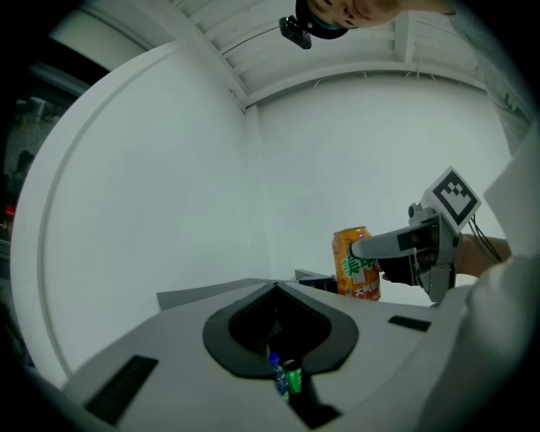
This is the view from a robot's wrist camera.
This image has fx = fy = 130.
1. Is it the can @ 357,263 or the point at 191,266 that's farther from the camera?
The point at 191,266.
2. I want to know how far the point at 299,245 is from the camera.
76.6 centimeters.
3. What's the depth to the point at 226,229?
67.3 centimeters.
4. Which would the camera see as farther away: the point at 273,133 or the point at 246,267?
The point at 273,133.
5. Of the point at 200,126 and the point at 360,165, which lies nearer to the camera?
The point at 200,126.
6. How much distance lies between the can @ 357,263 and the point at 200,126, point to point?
92.5 centimeters.
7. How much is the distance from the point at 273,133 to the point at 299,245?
96.5 centimeters.
